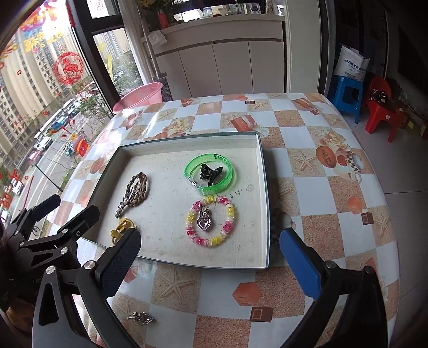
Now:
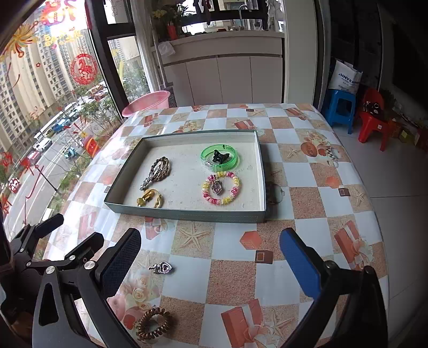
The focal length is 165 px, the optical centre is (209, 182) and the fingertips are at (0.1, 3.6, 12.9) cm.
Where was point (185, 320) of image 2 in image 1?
out of view
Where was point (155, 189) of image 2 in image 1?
[130, 219]
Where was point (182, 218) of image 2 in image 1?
[162, 261]
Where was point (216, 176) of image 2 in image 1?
[203, 203]
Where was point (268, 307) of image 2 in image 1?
out of view
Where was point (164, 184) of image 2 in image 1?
[141, 211]
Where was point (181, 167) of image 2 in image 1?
[162, 187]
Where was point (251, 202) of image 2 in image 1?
[249, 242]
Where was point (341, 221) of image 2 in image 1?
[361, 260]
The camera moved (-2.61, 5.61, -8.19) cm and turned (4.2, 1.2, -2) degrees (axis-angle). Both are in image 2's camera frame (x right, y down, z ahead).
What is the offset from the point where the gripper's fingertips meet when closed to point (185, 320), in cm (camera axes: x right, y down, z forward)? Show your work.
Match in image 1: out of view, so can't triangulate
Depth by eye: about 16.0 cm
Right of the camera: about -3.2 cm
Down from the camera: about 18.3 cm
From the fingertips = (right, down, depth) - fingertips = (-3.2, 18.3, 16.0) - (0.1, 3.6, 12.9) = (-3.3, 14.7, 3.1) cm
Between the fingers? no
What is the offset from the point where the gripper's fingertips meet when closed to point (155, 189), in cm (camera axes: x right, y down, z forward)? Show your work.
Match in image 1: (130, 219)
Lens distortion: too large to triangulate
Depth by eye: about 30.3 cm
Right of the camera: about -10.3 cm
Down from the camera: about 1.3 cm
From the fingertips = (right, down, depth) - fingertips = (-10.3, 1.3, 30.3) - (0.1, 3.6, 12.9) = (-10.4, -2.3, 17.4) cm
Between the fingers? no
